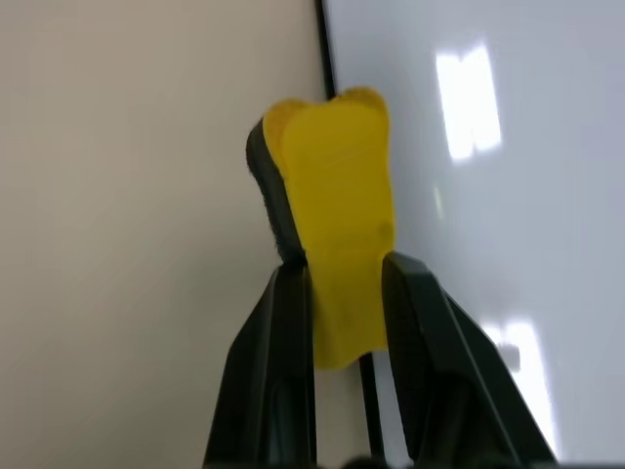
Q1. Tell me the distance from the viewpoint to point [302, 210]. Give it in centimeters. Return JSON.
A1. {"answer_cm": 9.3}

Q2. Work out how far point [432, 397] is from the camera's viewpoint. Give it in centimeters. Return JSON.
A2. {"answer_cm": 6.4}

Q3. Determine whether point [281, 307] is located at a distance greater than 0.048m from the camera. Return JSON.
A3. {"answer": true}

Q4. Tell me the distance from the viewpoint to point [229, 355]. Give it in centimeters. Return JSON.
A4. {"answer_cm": 6.9}

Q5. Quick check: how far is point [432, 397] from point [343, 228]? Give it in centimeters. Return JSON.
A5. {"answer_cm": 4.4}

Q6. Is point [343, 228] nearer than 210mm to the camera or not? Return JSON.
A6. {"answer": true}

